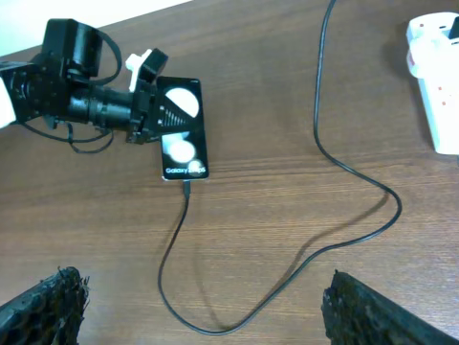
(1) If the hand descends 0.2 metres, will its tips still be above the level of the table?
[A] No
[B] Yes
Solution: B
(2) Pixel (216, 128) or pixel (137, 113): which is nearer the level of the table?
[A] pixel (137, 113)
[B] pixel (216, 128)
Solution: B
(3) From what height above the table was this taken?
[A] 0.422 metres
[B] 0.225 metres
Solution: A
